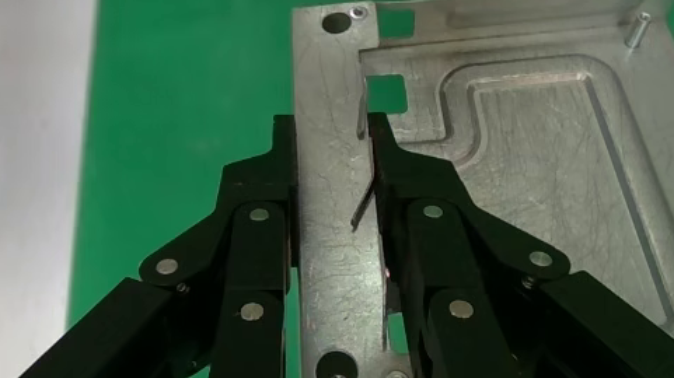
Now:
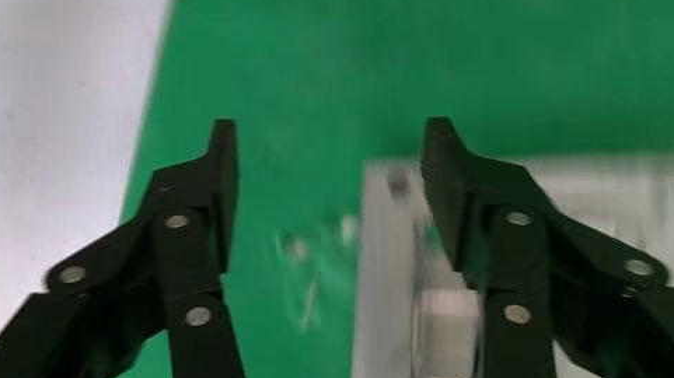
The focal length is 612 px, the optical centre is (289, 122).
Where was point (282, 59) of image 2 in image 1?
[200, 72]
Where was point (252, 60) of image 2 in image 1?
[173, 78]
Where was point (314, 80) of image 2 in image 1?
[230, 87]
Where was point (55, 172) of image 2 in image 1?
[31, 212]
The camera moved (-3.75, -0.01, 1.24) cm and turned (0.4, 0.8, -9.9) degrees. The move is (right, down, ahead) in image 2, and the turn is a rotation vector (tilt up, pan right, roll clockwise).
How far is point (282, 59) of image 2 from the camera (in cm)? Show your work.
Same point in image 1: (200, 72)
Lens distortion: small
Corrected for the turn = (200, 72) rotated by (-0.4, -0.8, 9.9) degrees = (201, 61)
Disparity in x = 201 − 282 = -81 px
Pixels from centre = 201 − 289 = -88 px
Depth = (focal length × move right − pixels from centre × move ahead) ÷ disparity = (612 × (-3.75) − (-88) × 1.24) ÷ (-81) = (-2295 − (-109.12)) ÷ (-81) = -2185.88 ÷ (-81) = 27.0 cm
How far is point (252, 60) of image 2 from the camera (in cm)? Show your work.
Same point in image 1: (173, 78)
Lens distortion: small
Corrected for the turn = (173, 78) rotated by (-0.4, -0.8, 9.9) degrees = (173, 62)
Disparity in x = 173 − 252 = -79 px
Pixels from centre = 173 − 289 = -116 px
Depth = (focal length × move right − pixels from centre × move ahead) ÷ disparity = (612 × (-3.75) − (-116) × 1.24) ÷ (-79) = (-2295 − (-143.84)) ÷ (-79) = -2151.16 ÷ (-79) = 27.2 cm
